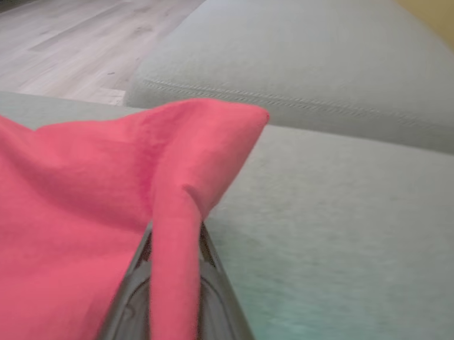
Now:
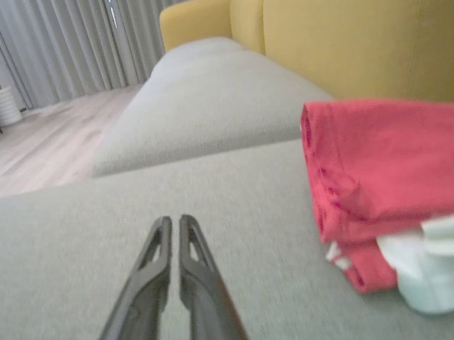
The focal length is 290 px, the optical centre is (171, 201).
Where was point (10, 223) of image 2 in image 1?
out of view
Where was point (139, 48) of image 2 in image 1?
out of view
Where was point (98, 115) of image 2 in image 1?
[154, 9]
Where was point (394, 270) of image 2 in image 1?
out of view
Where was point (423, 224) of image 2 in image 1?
out of view
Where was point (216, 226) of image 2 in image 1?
out of view
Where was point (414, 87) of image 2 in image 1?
out of view
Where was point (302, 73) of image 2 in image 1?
[445, 40]
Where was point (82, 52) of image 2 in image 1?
out of view
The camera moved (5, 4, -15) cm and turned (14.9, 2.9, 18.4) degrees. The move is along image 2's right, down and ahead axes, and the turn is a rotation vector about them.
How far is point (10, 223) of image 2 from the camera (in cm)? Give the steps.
Same point in image 1: out of view, so can't triangulate
Depth by eye ≈ 34.8 cm
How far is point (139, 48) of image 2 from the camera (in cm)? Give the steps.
Same point in image 1: out of view, so can't triangulate
Depth by eye ≈ 331.3 cm
